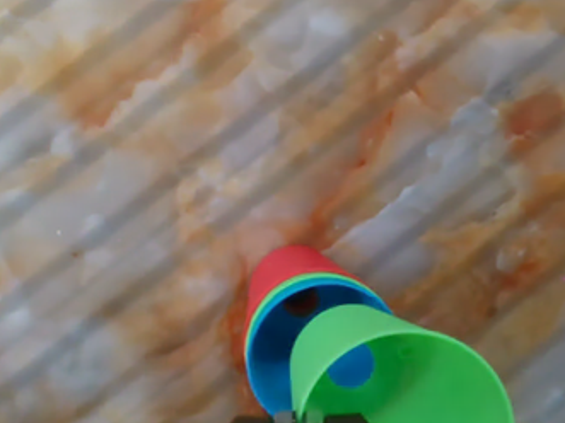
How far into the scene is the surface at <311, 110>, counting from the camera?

Roughly 45.1 cm from the viewpoint.

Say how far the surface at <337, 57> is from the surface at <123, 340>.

~21.0 cm

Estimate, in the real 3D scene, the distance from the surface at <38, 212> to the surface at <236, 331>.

roughly 13.5 cm

